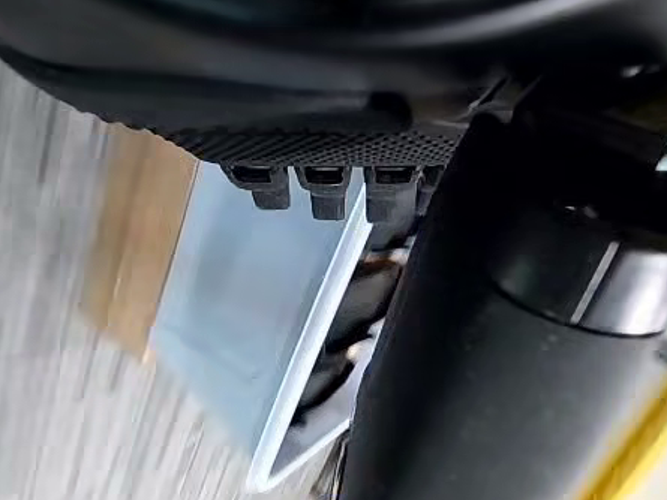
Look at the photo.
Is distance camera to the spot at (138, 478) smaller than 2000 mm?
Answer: Yep.
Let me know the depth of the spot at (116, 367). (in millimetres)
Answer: 971
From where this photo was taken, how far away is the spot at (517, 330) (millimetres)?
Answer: 59
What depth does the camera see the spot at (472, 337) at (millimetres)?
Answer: 62
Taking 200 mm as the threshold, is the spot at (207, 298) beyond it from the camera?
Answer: Yep.
